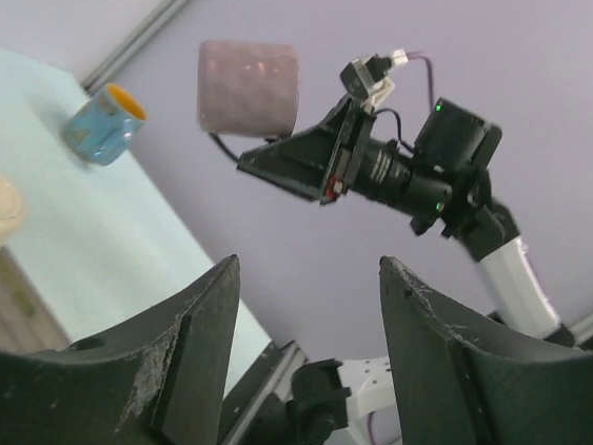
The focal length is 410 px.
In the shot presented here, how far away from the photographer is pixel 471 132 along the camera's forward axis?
0.376 m

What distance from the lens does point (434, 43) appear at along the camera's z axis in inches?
30.81

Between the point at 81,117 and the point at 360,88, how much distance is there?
50.2 cm

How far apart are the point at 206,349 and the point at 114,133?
660mm

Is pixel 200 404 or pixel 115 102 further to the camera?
pixel 115 102

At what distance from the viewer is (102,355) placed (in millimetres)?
67

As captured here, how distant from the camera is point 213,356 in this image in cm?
11.3

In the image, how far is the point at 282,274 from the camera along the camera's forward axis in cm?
88.8

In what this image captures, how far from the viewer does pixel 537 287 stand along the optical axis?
1.489ft

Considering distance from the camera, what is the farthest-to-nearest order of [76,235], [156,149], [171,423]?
[156,149]
[76,235]
[171,423]

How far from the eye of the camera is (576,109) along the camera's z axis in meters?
0.736

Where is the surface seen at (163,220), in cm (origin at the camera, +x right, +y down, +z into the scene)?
(-25.0, -0.3, 78.8)

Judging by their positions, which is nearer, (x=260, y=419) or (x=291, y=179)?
(x=291, y=179)

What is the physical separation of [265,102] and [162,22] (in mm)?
681

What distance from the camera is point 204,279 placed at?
12.2 cm

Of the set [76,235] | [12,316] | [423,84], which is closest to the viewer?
[12,316]

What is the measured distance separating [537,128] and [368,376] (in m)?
0.566

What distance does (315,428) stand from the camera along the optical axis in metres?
0.524

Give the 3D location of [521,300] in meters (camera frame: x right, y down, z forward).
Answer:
(0.250, 0.086, 0.444)

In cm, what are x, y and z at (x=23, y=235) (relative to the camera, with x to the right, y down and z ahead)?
(-31.8, 1.5, 49.0)

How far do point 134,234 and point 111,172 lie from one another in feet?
0.486

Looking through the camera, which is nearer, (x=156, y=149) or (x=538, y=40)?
(x=538, y=40)

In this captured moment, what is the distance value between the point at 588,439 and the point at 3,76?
84.6cm
